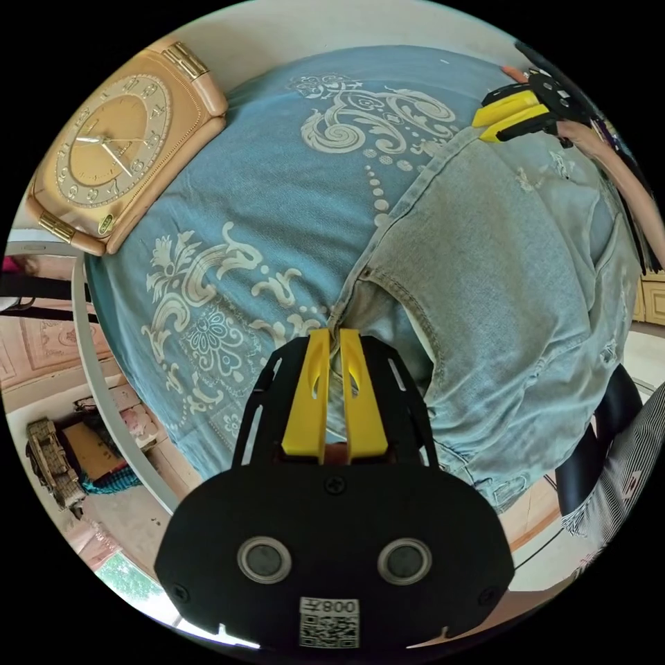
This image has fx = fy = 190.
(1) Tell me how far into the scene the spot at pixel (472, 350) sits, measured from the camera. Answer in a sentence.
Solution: In camera coordinates, the spot at pixel (472, 350) has a depth of 0.134 m.
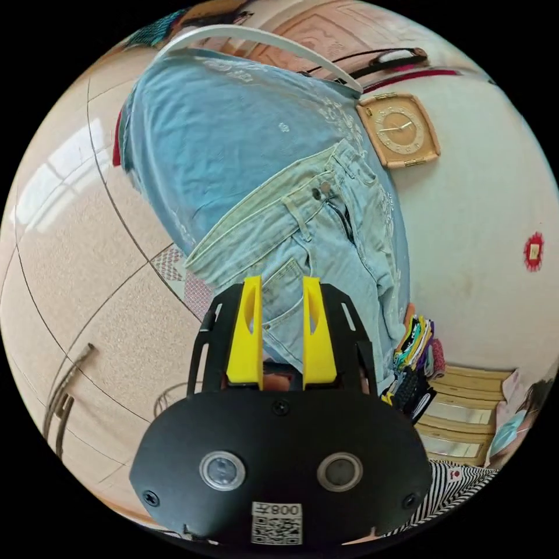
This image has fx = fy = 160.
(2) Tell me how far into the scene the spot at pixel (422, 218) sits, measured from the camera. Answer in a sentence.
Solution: In camera coordinates, the spot at pixel (422, 218) has a depth of 0.591 m.
